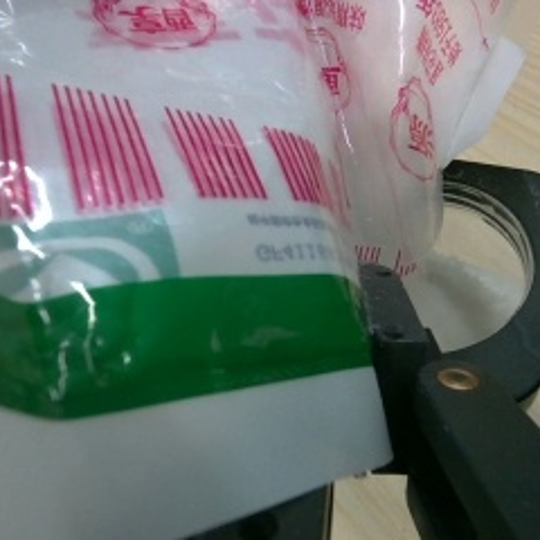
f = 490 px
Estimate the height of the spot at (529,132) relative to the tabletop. 0.0cm
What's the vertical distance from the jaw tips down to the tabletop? 10.0cm
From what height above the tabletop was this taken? 19.8cm
